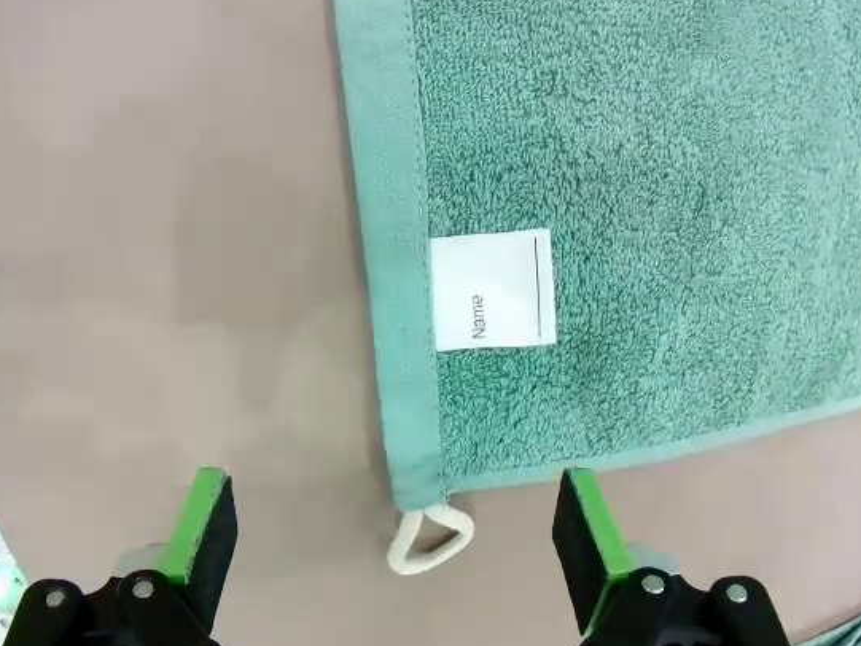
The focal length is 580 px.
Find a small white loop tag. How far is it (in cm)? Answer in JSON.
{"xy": [449, 517], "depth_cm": 17.8}
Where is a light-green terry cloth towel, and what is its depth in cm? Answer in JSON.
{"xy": [616, 140], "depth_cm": 14.0}
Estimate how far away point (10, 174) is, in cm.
13.4
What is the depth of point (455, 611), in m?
0.199
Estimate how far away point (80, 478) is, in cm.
17.0
